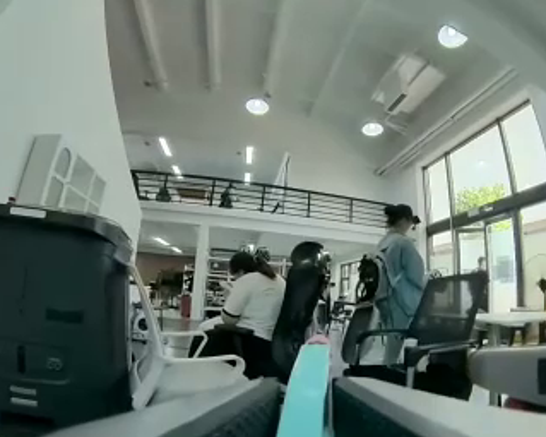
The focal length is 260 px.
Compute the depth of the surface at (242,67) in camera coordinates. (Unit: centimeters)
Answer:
540 centimeters
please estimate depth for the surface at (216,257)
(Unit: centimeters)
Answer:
581 centimeters
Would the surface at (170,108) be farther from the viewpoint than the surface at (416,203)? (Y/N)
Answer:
Y
